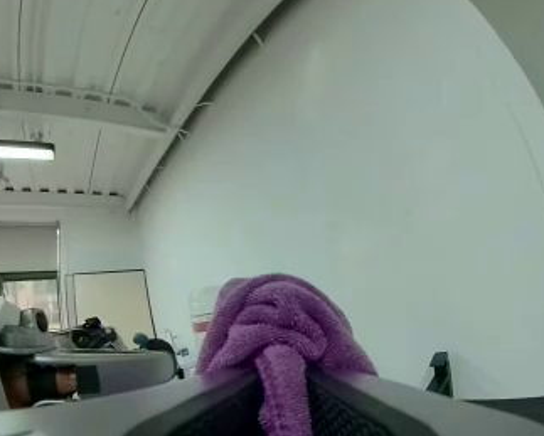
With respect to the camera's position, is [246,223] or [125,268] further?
[125,268]

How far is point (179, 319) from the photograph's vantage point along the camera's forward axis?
236.9 cm

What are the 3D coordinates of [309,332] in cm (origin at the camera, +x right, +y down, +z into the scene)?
(1.4, 4.5, 9.2)

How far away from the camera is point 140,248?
3.610 meters

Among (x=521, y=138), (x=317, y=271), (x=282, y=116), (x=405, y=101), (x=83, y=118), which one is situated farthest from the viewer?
(x=83, y=118)

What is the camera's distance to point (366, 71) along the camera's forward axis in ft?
3.153

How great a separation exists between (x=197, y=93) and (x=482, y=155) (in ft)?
6.257

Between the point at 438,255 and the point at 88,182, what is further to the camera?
the point at 88,182

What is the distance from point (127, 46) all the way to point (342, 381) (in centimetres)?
222.5

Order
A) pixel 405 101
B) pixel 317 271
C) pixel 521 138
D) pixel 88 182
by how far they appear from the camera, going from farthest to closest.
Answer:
pixel 88 182, pixel 317 271, pixel 405 101, pixel 521 138

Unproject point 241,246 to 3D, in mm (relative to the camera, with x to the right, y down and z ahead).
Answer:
(-190, 176, 1570)

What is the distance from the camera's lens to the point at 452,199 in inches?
27.42

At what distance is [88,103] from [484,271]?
2.765 meters

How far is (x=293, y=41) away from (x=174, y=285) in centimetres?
232.0

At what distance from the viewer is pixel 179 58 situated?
176.6 centimetres

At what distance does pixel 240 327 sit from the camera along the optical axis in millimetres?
96

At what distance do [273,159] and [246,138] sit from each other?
1.068 feet

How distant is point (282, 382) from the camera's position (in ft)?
0.260

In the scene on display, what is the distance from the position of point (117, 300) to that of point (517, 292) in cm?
391.7

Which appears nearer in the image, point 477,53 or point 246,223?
point 477,53

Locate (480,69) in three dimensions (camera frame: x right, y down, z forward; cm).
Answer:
(66.5, -50.9, 62.0)

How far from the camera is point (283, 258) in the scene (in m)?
1.274

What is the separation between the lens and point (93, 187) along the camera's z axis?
3.308 metres
